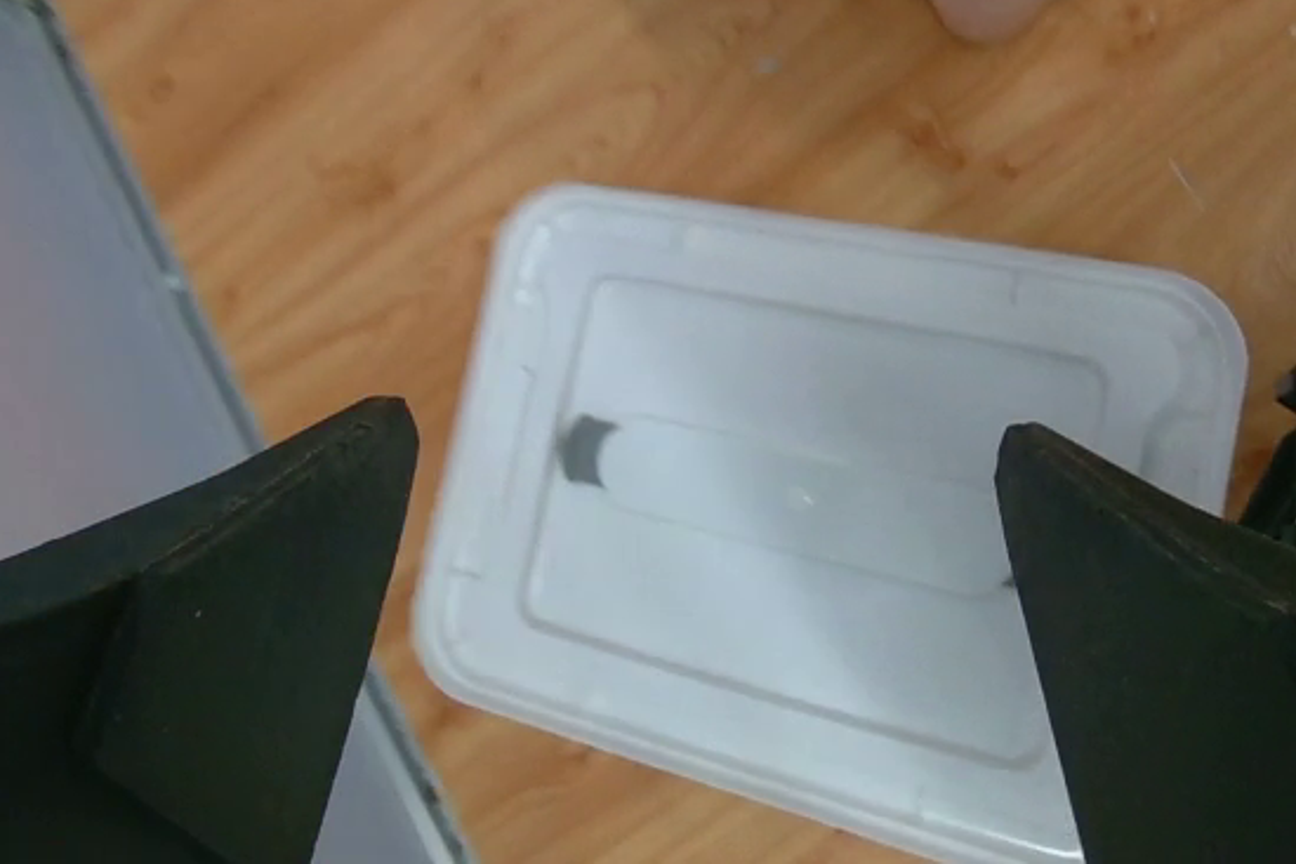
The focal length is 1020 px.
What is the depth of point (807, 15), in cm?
43.2
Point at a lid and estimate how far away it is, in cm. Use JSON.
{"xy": [719, 582], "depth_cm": 40.5}
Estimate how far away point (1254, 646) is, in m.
0.080
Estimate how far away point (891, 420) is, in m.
0.396
